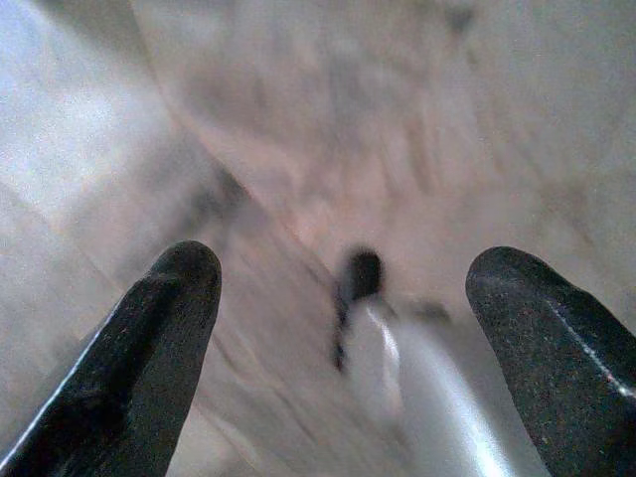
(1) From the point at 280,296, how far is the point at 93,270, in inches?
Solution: 12.9 inches
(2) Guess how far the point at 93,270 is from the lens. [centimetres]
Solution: 69.0 centimetres
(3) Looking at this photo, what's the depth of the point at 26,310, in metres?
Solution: 0.706 metres
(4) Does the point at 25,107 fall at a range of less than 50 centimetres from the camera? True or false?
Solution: false
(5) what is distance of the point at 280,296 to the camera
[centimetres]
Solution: 66.5 centimetres
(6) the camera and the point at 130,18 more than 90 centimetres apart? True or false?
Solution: false
